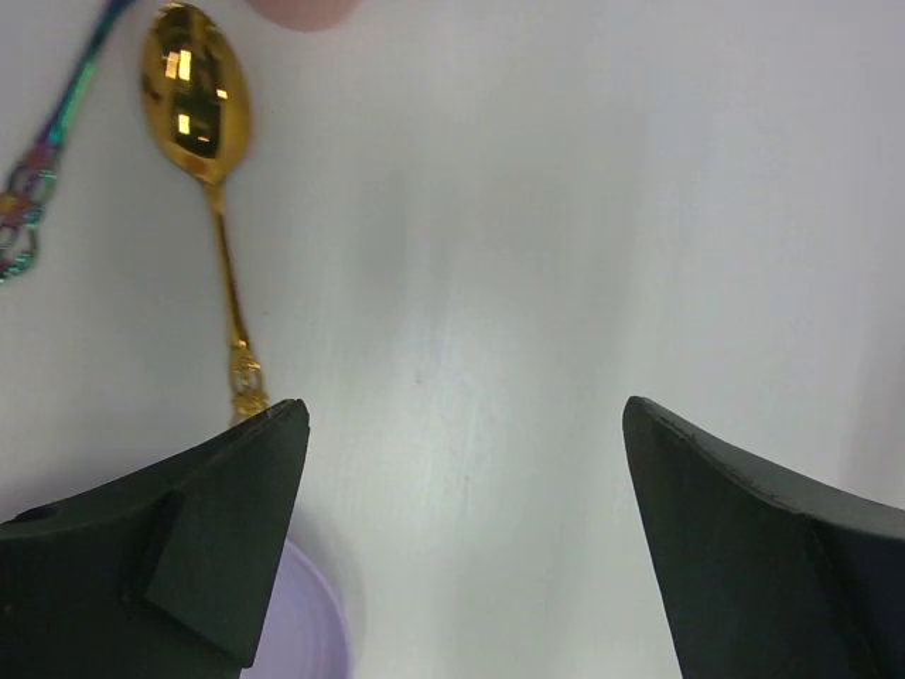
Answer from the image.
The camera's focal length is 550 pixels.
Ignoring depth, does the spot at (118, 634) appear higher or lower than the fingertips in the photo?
The spot at (118, 634) is lower in the photo.
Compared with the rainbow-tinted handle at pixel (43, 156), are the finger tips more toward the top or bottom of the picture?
The finger tips are closer to the bottom edge than the rainbow-tinted handle at pixel (43, 156).
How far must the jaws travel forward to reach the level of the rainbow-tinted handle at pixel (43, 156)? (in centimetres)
Around 12.0 cm to go.
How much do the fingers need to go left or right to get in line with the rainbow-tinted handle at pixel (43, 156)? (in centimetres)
17.4 cm left, approximately.
